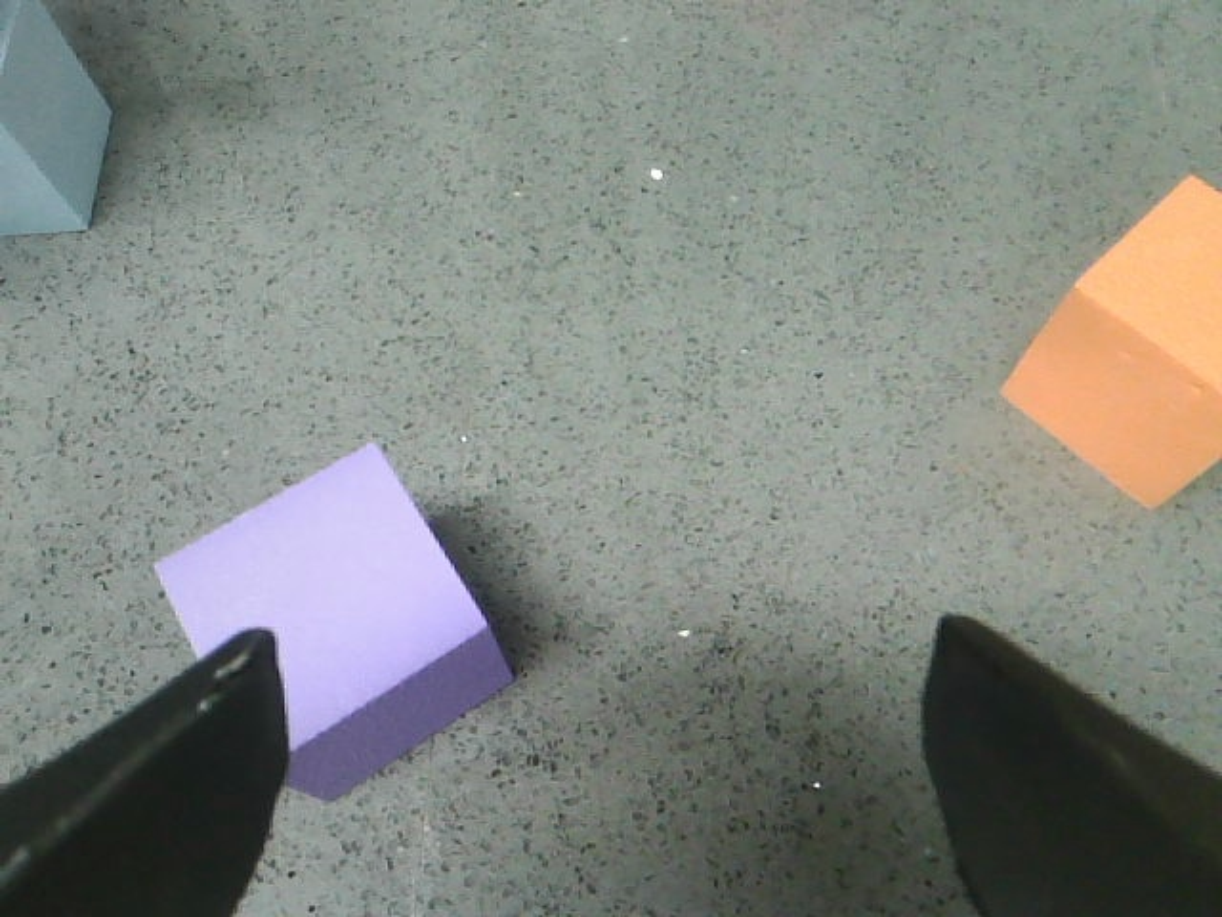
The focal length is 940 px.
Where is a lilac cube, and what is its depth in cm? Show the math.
Pixel: (337, 564)
Edge pixels: (260, 504), (408, 747)
Apparent span = sqrt((408 - 260)^2 + (747 - 504)^2) = 285 px
Actual span: about 7.7 cm
Depth = focal length * actual span / apparent span = 940 * 7.7 / 285 = 25.4 cm
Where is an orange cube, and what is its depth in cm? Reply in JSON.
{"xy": [1117, 377], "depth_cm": 27.3}
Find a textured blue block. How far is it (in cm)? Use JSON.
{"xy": [52, 109], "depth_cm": 33.4}
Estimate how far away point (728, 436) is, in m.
0.312
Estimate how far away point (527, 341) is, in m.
0.330
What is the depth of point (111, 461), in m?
0.311
